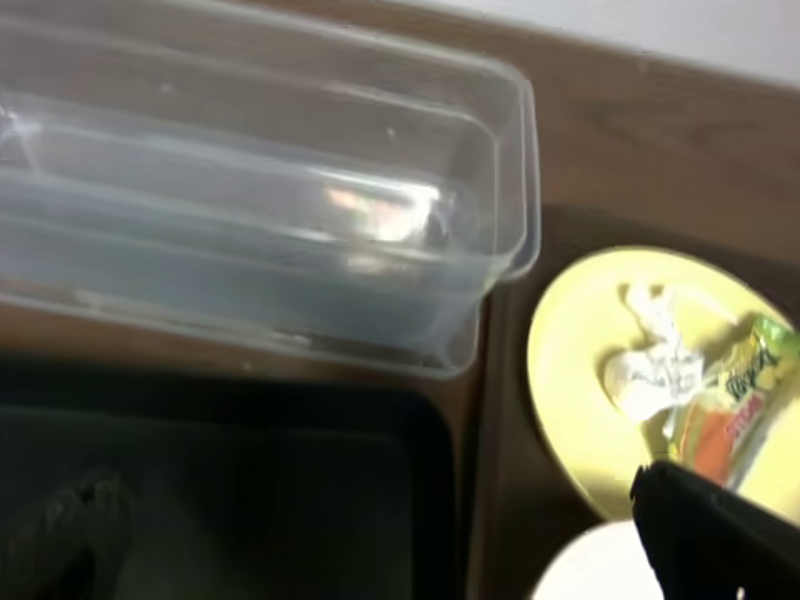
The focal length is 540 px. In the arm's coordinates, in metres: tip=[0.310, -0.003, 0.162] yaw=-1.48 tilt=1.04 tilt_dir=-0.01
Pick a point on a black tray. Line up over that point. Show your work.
Black tray: pixel (287, 475)
Spot straight below the gripper: (306, 583)
Gap right in the image: about -0.013 m
Gap up in the image: about 0.045 m
Image right, in the arm's axes = (cos(yaw), sin(yaw)) = (cos(-1.48), sin(-1.48)) = (0.091, -0.996)
Image up, in the arm's axes = (-sin(yaw), cos(yaw)) = (0.996, 0.091)
Move = gap right * image right + gap up * image up = -0.013 * (0.091, -0.996) + 0.045 * (0.996, 0.091) = (0.044, 0.017) m
Target = tip + move = (0.310, -0.003) + (0.044, 0.017) = (0.354, 0.014) m
Length of the move = sqrt(0.044^2 + 0.017^2) = 0.047 m
Lined up before moving (within 0.02 m)? 0.047 >= 0.02, so no
